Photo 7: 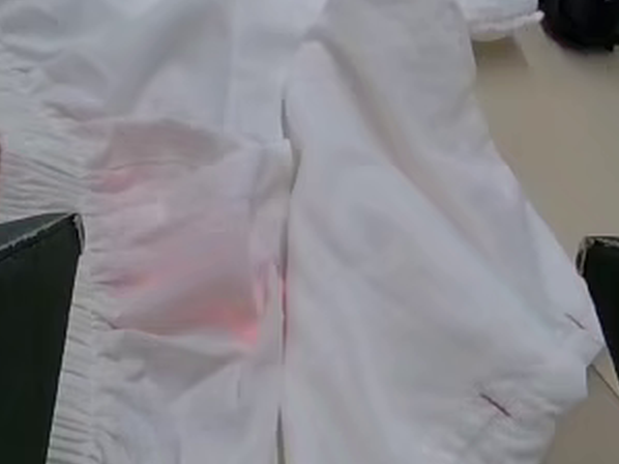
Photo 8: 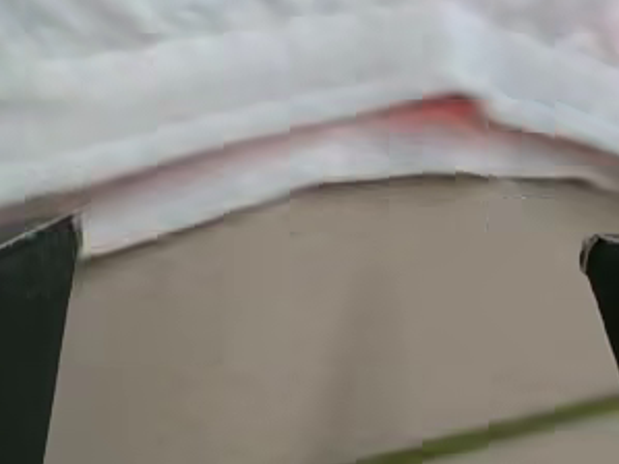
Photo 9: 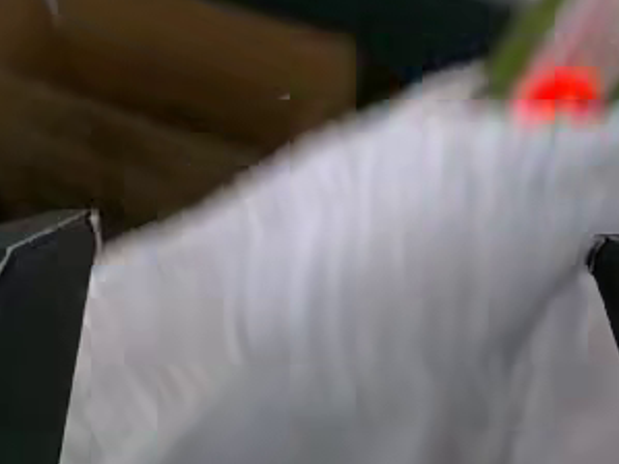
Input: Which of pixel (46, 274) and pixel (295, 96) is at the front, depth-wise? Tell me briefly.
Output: Pixel (46, 274) is the nearer one.
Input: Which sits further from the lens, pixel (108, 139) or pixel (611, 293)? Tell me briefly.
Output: The more distant is pixel (108, 139).
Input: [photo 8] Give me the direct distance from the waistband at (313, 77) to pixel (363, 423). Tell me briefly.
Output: Looks like 0.080 m.
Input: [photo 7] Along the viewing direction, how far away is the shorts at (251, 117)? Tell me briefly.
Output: Depth: 0.292 m.
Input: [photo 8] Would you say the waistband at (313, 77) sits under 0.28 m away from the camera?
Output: yes
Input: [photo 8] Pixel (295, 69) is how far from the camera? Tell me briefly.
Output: That's 0.182 m.
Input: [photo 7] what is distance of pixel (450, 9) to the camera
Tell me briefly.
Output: Close to 0.363 m.
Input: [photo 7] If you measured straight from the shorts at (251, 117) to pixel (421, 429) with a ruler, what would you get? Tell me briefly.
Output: Roughly 0.123 m in a straight line.
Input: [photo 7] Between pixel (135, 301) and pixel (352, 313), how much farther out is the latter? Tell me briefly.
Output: Close to 0.035 m.
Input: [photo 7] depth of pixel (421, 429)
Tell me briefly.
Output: Pixel (421, 429) sits about 0.239 m away.
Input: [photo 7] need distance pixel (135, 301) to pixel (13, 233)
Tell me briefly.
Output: That's roughly 0.137 m.
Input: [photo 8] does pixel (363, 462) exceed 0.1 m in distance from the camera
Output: yes
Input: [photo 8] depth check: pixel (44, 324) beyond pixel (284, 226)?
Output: no
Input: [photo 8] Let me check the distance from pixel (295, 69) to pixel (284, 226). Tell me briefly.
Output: Just about 0.036 m.
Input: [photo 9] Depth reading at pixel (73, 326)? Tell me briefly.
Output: 0.094 m, roughly.
